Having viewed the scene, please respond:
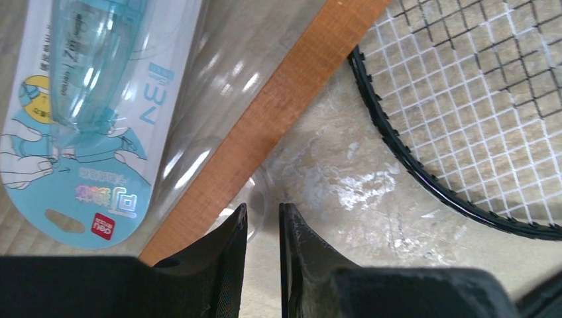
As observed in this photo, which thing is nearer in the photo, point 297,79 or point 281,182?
point 297,79

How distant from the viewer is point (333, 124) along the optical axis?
0.140 meters

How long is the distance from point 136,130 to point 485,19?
0.519ft

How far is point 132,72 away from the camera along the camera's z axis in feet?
0.396

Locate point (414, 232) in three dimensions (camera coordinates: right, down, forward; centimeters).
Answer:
(6.8, 3.7, 15.0)

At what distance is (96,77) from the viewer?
0.386 feet

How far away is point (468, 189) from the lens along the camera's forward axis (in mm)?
139

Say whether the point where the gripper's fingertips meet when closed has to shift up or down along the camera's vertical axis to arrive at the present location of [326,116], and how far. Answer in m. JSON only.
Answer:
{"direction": "up", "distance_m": 0.047}

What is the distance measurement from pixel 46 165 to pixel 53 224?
32 millimetres

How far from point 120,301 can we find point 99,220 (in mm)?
131

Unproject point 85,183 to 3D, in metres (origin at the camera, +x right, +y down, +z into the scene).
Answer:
(-0.097, 0.011, 0.136)

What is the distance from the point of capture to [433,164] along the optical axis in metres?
0.137

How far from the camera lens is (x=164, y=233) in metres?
0.140

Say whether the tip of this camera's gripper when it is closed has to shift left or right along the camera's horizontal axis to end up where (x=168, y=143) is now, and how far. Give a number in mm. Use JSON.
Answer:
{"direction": "left", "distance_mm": 49}

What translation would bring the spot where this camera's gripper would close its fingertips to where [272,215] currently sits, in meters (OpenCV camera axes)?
(0.000, 0.004, 0.008)

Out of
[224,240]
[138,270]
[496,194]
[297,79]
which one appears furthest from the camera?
[496,194]

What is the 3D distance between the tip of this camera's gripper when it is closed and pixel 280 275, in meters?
0.043

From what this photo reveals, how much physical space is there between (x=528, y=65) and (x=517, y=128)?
2.7cm

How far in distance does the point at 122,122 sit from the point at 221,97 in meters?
0.046

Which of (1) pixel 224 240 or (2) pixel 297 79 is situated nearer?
(1) pixel 224 240

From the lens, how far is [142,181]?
0.133 metres

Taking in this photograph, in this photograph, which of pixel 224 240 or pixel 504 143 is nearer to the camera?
pixel 224 240

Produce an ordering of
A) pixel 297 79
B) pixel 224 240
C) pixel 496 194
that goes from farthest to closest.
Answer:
pixel 496 194 → pixel 297 79 → pixel 224 240

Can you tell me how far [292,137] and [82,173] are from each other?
103 mm

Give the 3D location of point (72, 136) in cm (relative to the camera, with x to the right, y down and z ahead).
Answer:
(-9.8, -1.1, 13.0)

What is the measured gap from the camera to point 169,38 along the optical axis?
11.9 cm

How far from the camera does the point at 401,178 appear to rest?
143mm
